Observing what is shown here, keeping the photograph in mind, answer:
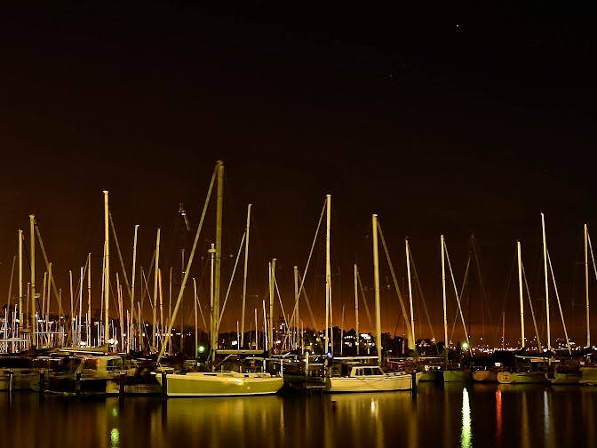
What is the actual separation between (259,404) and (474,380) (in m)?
34.4

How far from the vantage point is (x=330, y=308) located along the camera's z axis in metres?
70.7

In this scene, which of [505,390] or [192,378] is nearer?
[192,378]

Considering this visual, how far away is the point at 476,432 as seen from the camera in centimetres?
3690

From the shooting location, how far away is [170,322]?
5735 cm

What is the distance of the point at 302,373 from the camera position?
6181 cm

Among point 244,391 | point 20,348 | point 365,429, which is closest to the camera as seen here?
point 365,429

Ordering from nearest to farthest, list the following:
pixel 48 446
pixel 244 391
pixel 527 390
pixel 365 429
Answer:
1. pixel 48 446
2. pixel 365 429
3. pixel 244 391
4. pixel 527 390

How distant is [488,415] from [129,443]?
790 inches

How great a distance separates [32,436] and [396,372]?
120 feet

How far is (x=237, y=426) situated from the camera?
124 feet

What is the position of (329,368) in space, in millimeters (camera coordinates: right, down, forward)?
(2068, 9811, 63395)

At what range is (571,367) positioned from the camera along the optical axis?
239ft

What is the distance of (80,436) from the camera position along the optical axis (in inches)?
1310

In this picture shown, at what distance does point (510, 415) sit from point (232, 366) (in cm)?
1775

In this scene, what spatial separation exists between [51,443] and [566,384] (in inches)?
1891

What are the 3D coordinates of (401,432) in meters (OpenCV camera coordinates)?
(3.96, 8.06, 36.26)

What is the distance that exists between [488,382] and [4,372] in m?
40.7

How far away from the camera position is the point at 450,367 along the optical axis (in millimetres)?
78536

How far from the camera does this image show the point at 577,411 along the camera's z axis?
1840 inches

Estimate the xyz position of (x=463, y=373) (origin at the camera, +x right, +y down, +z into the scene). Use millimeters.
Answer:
(13541, 12335, 77387)

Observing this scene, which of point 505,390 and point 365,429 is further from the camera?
point 505,390

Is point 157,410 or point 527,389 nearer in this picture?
point 157,410
